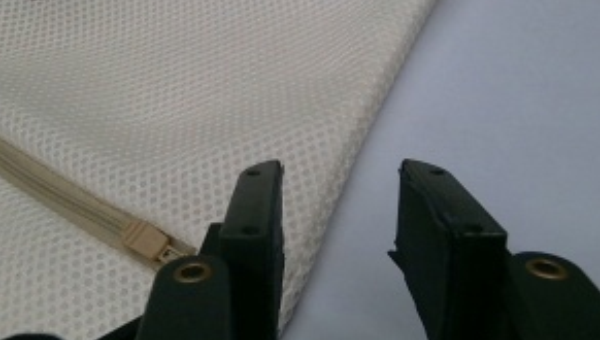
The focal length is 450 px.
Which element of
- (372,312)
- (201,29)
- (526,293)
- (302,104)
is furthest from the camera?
(201,29)

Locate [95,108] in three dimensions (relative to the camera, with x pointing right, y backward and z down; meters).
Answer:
(-0.086, -0.188, -0.026)

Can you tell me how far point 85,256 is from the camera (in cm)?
15.3

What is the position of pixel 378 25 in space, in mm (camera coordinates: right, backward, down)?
(34, -195, -63)

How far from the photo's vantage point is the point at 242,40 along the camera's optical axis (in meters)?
0.200

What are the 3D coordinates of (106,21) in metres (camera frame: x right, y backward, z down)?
(-0.095, -0.218, -0.073)

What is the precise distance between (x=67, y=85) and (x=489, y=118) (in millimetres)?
180

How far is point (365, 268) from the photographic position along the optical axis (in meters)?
0.149

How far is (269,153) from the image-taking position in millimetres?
163

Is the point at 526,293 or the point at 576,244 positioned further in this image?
the point at 576,244

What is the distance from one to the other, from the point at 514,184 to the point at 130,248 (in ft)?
0.452

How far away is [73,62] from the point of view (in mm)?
206

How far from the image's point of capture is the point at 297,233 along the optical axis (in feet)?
0.488

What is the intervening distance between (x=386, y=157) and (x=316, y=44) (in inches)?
2.37

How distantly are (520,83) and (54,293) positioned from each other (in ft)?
0.629

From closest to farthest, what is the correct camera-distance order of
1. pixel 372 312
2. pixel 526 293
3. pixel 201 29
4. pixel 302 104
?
pixel 526 293, pixel 372 312, pixel 302 104, pixel 201 29

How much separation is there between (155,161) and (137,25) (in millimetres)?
85

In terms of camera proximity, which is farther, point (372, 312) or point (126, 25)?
point (126, 25)

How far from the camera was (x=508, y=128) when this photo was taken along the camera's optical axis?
0.174m

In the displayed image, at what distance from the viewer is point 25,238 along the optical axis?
160 millimetres

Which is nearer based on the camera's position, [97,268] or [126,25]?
[97,268]

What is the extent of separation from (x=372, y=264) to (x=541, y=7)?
145 millimetres

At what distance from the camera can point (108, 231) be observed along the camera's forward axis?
0.514ft
